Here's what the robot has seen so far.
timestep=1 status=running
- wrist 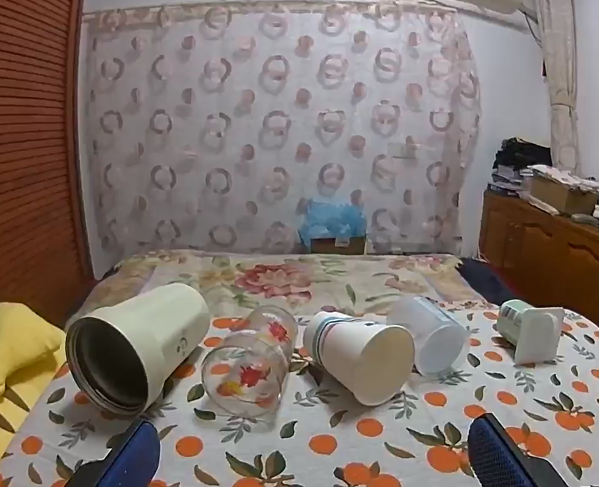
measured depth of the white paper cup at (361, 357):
276 mm
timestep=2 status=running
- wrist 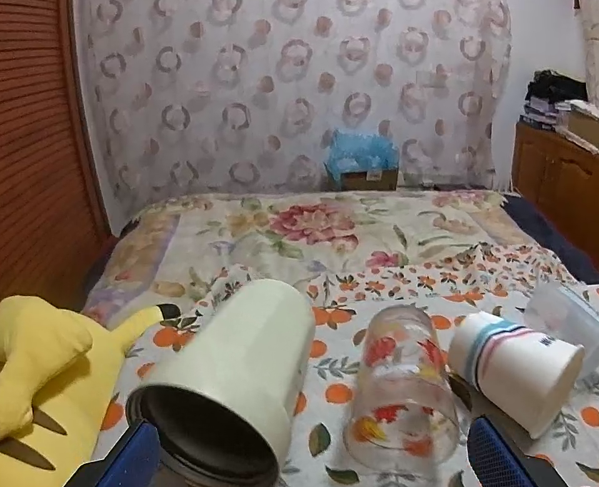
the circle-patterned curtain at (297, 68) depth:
1885 mm
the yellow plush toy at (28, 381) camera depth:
345 mm
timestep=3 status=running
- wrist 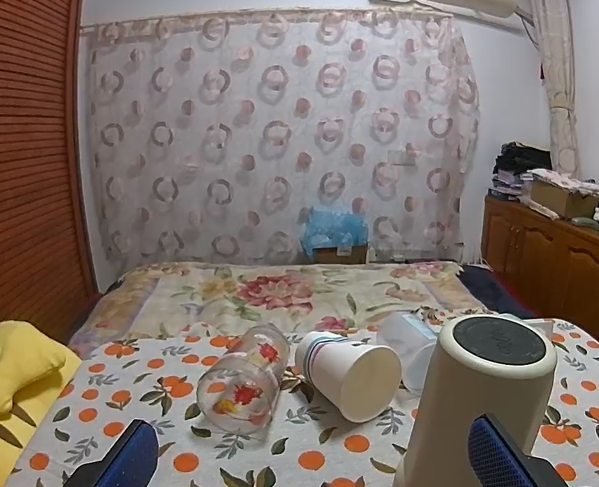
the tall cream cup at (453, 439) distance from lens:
165 mm
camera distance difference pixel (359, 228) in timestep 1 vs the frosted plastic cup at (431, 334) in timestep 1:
1844 mm
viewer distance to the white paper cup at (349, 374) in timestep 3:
288 mm
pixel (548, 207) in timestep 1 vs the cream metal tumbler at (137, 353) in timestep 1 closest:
the cream metal tumbler at (137, 353) in timestep 1
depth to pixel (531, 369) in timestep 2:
193 mm
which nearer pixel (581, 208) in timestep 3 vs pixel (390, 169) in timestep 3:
pixel (581, 208) in timestep 3
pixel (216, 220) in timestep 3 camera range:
2229 mm
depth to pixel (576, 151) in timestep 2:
1521 mm
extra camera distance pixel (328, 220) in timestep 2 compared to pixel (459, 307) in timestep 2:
888 mm
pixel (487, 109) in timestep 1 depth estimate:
2135 mm
